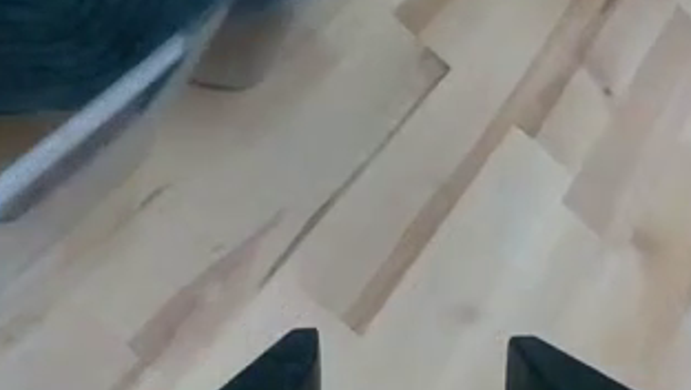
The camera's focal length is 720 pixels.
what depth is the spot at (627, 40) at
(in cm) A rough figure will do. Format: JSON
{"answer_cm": 45}

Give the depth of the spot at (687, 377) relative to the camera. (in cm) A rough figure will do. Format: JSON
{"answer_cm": 35}

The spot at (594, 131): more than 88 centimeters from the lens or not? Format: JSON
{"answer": false}

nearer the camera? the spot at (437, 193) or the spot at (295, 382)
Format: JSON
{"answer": "spot at (295, 382)"}

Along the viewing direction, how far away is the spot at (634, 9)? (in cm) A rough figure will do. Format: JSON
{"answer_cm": 47}

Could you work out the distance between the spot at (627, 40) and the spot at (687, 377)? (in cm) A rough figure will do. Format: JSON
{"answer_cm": 21}

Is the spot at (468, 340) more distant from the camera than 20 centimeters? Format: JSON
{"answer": true}

